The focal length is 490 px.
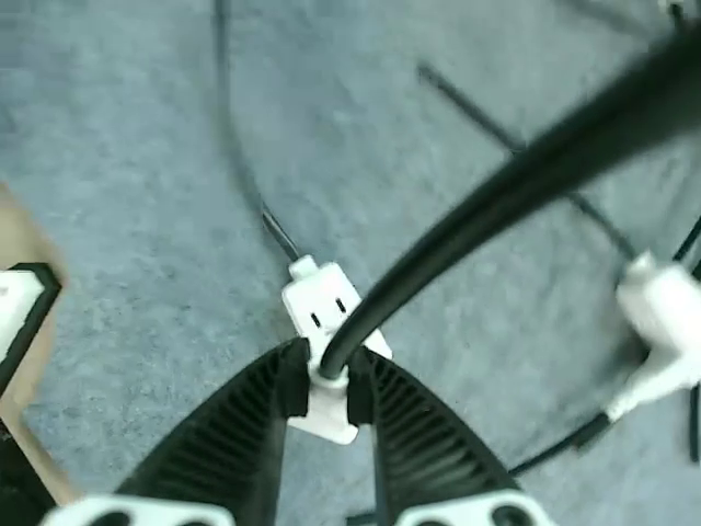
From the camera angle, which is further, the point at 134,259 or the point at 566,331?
the point at 566,331

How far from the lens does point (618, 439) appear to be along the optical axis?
0.763 feet

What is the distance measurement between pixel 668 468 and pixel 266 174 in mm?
233

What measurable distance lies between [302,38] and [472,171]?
0.097 m

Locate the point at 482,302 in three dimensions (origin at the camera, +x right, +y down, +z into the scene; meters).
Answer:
(0.055, 0.018, 0.227)

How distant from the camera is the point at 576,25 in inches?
9.20

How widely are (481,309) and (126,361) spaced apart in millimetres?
156

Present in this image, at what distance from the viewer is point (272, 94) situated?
21.9 cm

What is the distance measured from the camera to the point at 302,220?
219 millimetres

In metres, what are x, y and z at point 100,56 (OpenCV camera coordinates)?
(-0.112, -0.089, 0.212)

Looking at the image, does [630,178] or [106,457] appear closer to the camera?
[106,457]

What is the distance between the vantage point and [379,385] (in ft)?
0.364

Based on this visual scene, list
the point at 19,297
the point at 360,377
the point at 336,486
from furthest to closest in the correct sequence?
1. the point at 336,486
2. the point at 19,297
3. the point at 360,377

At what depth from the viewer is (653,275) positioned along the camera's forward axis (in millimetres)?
210

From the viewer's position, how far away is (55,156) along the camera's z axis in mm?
209

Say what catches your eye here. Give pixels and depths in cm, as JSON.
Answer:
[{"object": "white outlet strip", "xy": [319, 311], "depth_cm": 20.0}]

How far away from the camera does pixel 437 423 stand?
0.097 metres
